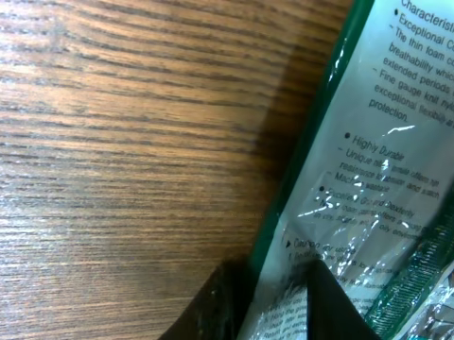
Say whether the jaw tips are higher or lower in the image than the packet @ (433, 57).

lower

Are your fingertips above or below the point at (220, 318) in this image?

above

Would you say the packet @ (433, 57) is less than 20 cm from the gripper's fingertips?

yes

